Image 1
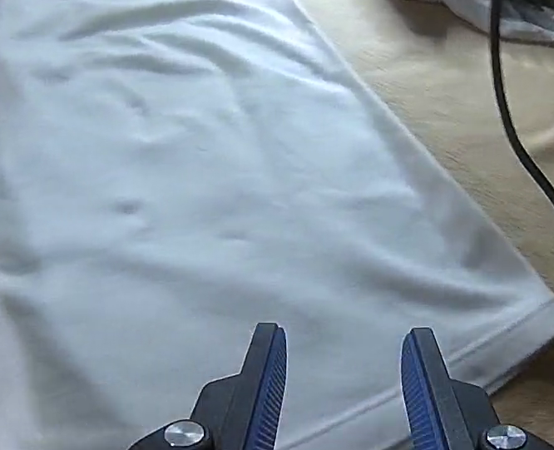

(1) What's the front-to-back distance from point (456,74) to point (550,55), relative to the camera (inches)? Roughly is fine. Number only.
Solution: 3
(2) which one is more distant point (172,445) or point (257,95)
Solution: point (257,95)
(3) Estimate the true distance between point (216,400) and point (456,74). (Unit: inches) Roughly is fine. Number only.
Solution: 12
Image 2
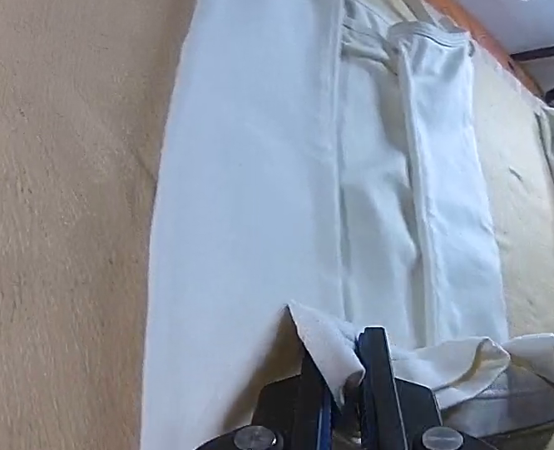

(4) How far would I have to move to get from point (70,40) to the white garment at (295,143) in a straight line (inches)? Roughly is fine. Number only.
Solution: 4
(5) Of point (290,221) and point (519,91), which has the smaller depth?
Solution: point (290,221)
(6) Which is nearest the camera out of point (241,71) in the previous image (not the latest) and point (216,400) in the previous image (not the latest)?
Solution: point (216,400) in the previous image (not the latest)
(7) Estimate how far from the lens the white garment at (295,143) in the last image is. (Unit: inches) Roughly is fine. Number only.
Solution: 9
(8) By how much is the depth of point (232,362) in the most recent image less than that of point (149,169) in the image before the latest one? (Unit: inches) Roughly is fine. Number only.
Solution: 2
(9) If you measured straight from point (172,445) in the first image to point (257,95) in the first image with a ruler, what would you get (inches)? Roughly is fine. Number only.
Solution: 8
